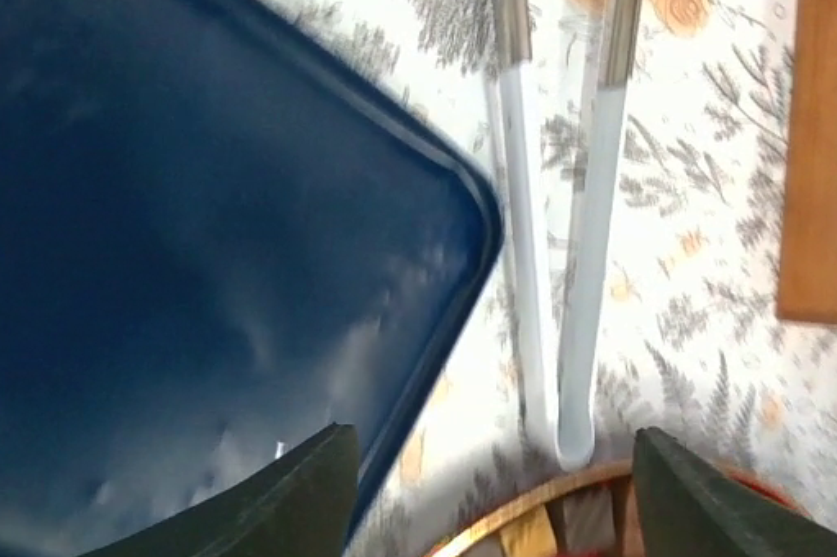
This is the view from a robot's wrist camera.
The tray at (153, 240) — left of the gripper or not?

yep

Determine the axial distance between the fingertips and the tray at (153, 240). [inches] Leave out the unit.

3.3

